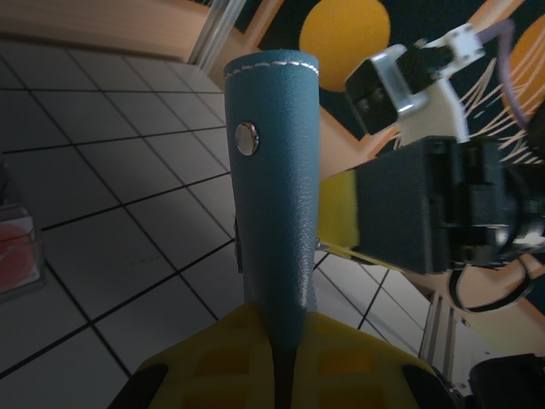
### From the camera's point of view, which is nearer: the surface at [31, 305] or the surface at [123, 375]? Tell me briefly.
I'd say the surface at [123, 375].

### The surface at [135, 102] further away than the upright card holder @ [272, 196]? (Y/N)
Y.

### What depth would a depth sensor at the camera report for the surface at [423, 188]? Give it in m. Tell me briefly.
Maybe 0.146 m.

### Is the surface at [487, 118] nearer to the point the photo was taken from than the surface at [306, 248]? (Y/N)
N.

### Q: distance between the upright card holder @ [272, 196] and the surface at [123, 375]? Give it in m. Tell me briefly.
The distance is about 0.043 m.

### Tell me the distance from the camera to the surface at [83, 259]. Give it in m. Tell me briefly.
About 0.310 m from the camera.

